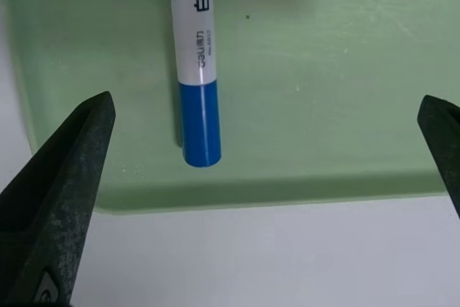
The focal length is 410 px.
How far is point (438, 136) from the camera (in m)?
0.113
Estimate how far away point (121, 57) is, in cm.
16.6
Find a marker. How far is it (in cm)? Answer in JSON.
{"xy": [196, 41], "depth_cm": 15.1}
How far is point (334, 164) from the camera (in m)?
0.204
